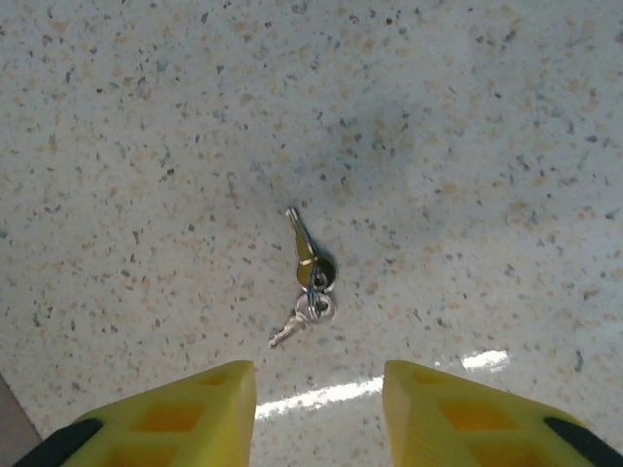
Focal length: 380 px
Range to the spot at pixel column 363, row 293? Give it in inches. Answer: Roughly 5.2 in from the viewpoint.
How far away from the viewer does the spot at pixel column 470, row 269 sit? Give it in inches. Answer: Around 4.9 in.
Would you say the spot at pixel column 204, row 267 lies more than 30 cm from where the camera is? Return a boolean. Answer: false
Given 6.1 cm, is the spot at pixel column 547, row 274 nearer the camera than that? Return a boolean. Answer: false
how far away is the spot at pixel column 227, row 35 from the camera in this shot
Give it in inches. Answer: I'd estimate 4.6 in.
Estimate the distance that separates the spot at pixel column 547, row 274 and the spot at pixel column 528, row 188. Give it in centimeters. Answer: Best guess: 2.9 cm.
